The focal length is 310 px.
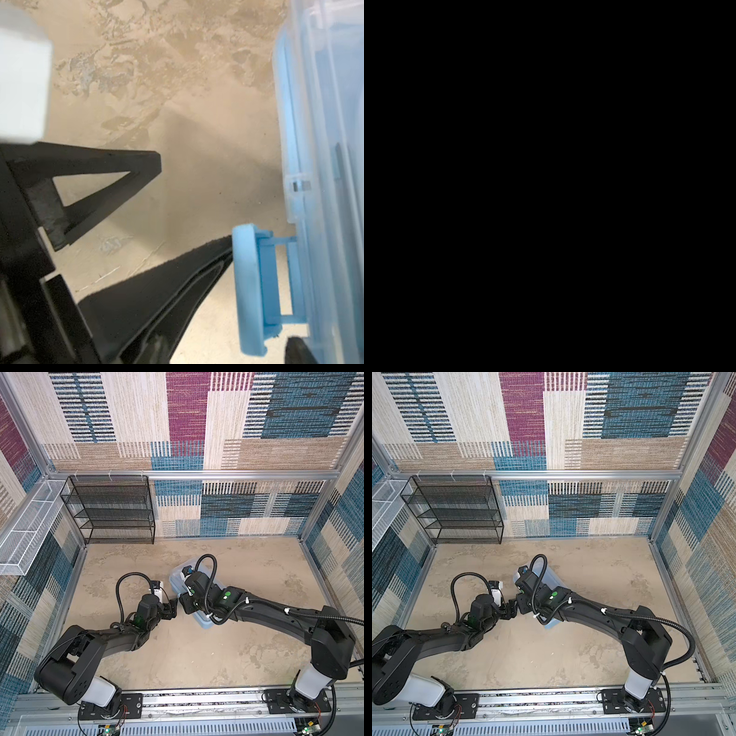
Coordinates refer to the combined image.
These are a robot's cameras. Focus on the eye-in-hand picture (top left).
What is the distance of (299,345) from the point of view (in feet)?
0.278

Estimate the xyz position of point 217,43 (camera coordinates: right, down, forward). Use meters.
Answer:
(0.032, -0.112, 0.270)

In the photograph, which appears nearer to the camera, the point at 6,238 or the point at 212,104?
the point at 6,238

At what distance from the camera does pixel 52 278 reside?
0.131m

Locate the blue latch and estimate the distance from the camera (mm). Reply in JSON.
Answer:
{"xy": [250, 288], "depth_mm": 136}

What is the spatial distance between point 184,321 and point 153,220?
0.372ft

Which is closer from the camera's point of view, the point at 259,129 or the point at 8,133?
the point at 8,133

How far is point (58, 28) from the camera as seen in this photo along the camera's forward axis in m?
0.331

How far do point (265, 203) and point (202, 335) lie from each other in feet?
0.320

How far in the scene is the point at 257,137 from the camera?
9.42 inches

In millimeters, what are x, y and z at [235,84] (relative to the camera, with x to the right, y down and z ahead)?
(45, -75, 256)

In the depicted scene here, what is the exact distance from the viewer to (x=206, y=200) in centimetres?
24.2

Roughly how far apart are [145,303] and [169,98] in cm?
19.1

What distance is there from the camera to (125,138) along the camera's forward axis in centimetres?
27.7

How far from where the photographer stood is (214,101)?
25.8 centimetres

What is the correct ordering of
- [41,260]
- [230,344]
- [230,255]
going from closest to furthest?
[41,260], [230,255], [230,344]

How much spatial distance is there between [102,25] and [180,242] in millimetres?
211

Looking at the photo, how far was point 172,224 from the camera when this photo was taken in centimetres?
24.6
